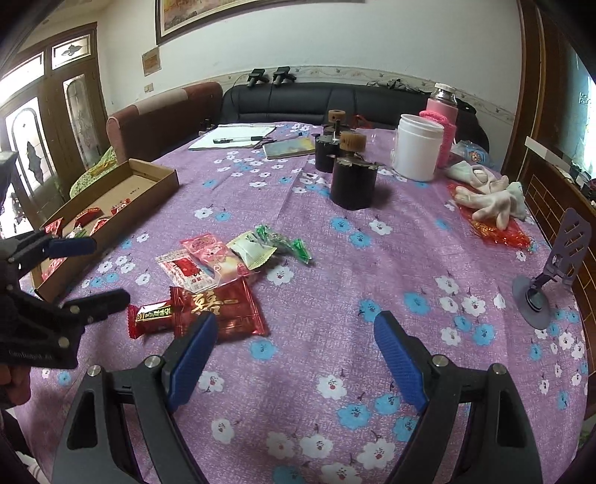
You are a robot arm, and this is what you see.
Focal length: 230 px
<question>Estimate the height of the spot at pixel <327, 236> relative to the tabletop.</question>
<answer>It's 0.0 cm up.</answer>
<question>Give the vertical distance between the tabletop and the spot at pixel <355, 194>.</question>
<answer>Its height is 2.3 cm.</answer>
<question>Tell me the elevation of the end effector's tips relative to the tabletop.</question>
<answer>The tips are 5.0 cm up.</answer>
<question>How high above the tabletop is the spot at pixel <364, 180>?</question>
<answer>It's 4.1 cm up.</answer>
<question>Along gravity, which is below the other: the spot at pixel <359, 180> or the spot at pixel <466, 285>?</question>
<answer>It's the spot at pixel <466, 285>.</answer>
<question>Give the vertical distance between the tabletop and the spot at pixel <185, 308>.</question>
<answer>Its height is 1.8 cm.</answer>
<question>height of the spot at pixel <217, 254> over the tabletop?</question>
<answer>Its height is 1.6 cm.</answer>
